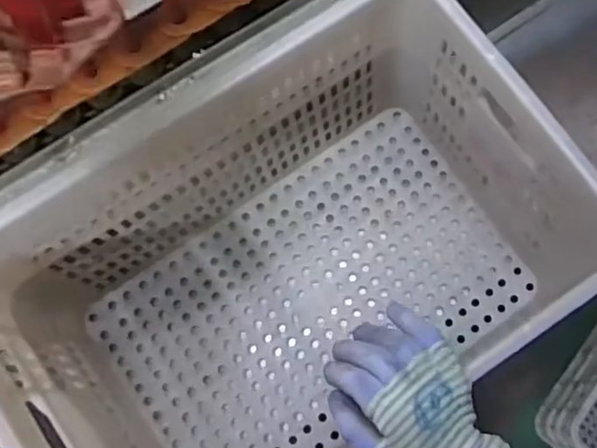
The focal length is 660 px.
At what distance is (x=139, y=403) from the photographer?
827 mm

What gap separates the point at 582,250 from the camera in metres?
0.671

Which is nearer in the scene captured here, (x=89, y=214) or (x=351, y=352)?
(x=351, y=352)

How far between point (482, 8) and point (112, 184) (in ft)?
1.539

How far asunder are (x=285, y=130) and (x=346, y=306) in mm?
236

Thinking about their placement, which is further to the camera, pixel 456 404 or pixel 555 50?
pixel 555 50

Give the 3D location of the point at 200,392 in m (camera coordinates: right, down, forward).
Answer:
(-0.115, 0.204, 0.828)

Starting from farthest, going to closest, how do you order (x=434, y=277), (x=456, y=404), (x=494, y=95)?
(x=434, y=277) → (x=494, y=95) → (x=456, y=404)

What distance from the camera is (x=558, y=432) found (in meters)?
1.300

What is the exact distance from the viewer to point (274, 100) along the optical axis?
680 millimetres

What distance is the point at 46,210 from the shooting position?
2.031ft

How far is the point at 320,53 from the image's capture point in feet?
2.118

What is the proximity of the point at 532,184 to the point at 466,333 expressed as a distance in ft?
0.737

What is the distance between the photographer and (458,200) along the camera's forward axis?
2.791 ft

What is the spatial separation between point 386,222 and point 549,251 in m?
0.212

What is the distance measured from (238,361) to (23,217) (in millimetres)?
325

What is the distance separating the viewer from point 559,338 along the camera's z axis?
1.450 meters

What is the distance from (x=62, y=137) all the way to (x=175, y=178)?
0.131 meters

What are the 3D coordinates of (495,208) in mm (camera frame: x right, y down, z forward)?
(248, -20, 806)

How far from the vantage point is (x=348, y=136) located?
873 millimetres

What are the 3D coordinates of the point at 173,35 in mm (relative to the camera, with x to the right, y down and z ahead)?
(-126, -196, 724)

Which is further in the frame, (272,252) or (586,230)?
(272,252)

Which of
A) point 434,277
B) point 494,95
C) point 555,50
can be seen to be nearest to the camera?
point 494,95
